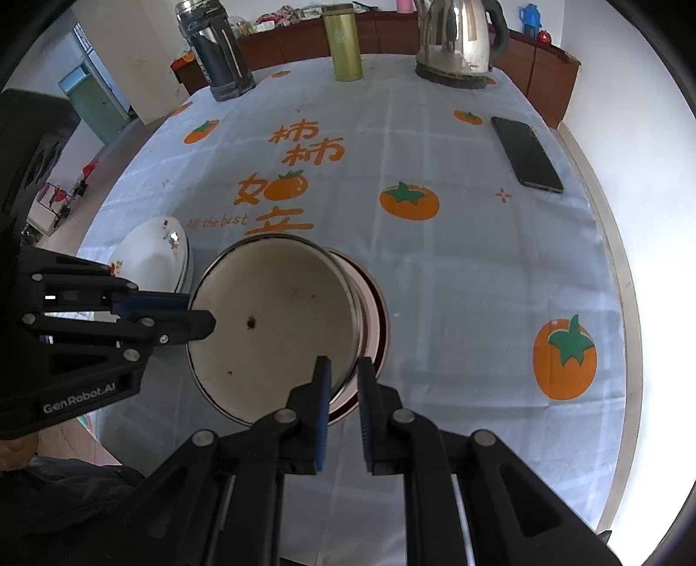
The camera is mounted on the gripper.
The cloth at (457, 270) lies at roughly 22.6 centimetres from the camera.
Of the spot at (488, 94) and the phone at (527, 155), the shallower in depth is the phone at (527, 155).
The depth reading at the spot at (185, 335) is 12.4 centimetres.
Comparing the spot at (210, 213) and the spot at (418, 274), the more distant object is the spot at (210, 213).
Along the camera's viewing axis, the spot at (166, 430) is 21.0 centimetres out.
